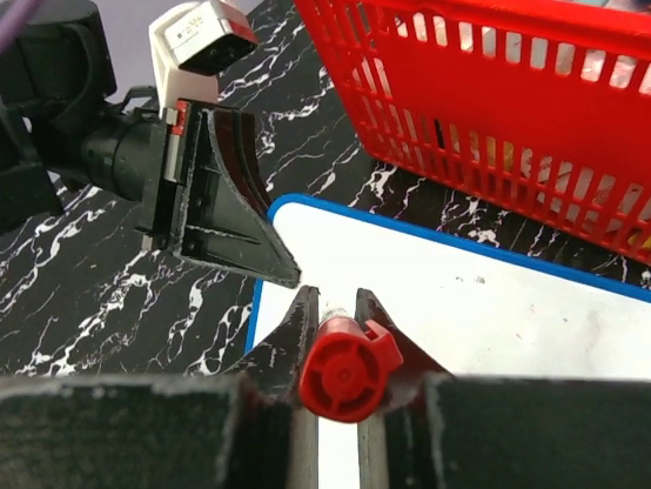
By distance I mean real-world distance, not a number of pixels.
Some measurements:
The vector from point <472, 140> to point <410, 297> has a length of 17.2 cm.
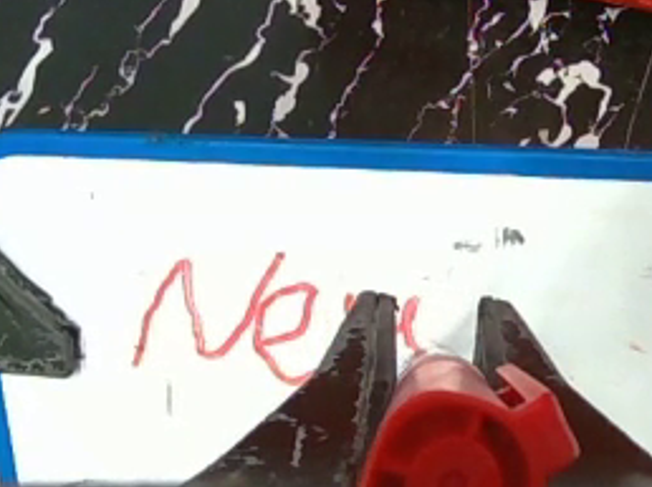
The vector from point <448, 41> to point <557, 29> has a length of 4.5 cm.
